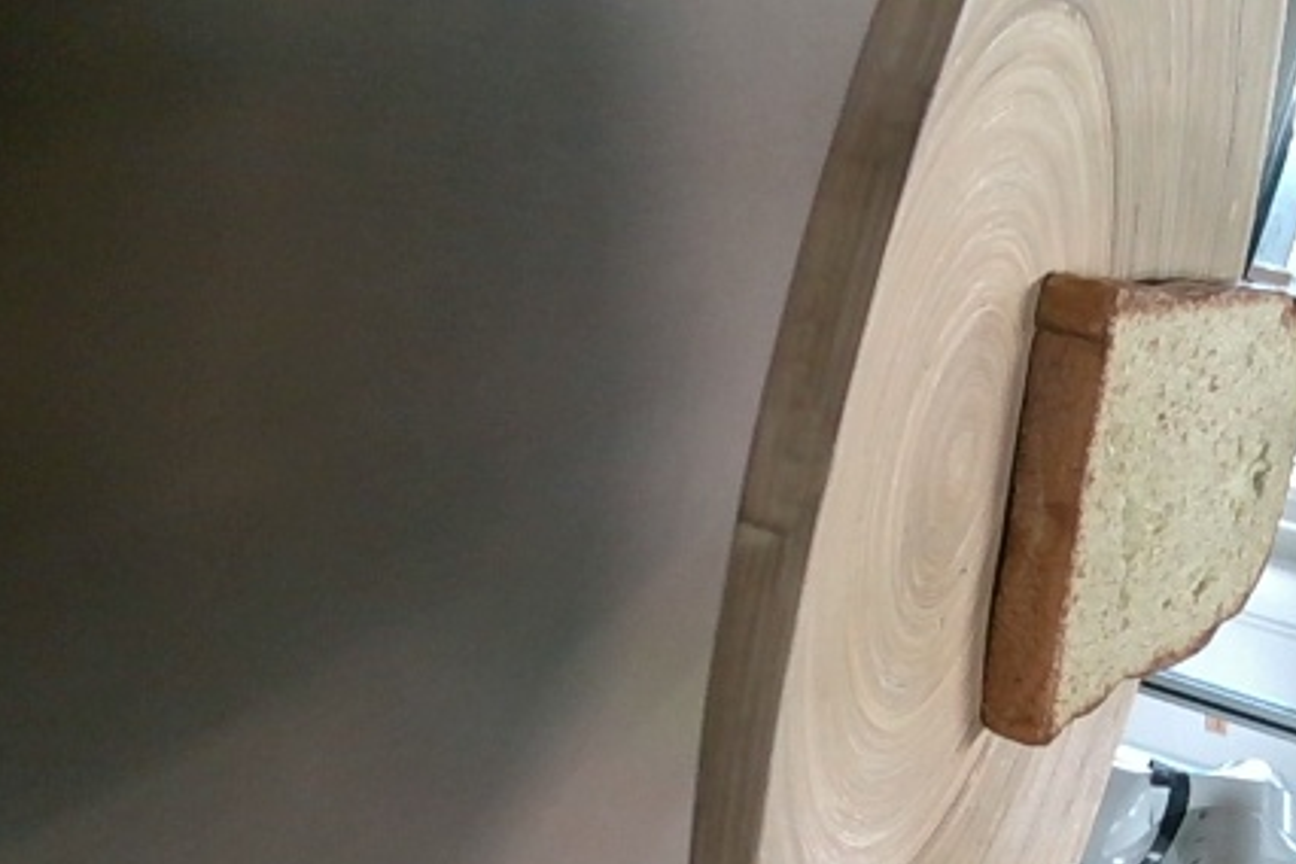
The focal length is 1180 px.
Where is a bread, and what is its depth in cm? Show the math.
Pixel: (1160, 506)
Endpoints: (1121, 682), (1183, 282)
Size in pixels = √((1183 − 1121)² + (682 − 282)²) = 405 px
Actual size ≈ 9.0 cm
Depth = focal length × actual size ÷ size in pixels = 1180 × 9.0 ÷ 405 = 26.2 cm
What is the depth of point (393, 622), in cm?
26.8
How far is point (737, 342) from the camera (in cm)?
42.5
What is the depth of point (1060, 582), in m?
0.236
